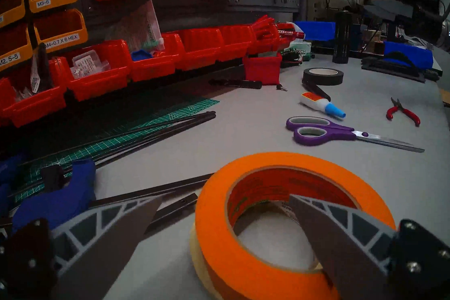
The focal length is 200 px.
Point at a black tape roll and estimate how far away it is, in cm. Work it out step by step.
Position in the image: (314, 76)
Edges: (303, 75), (343, 77)
Span in pixels = sqrt((343 - 303)^2 + (77 - 75)^2) = 40 px
Physical span: about 10.6 cm
Distance = focal length * physical span / span in pixels = 200 * 10.6 / 40 = 53.0 cm
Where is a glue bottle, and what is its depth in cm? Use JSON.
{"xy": [316, 102], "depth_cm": 36.5}
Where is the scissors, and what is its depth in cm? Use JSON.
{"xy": [323, 131], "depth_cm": 28.5}
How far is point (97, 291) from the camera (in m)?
0.060
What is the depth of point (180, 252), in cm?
15.8
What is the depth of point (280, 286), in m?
0.082
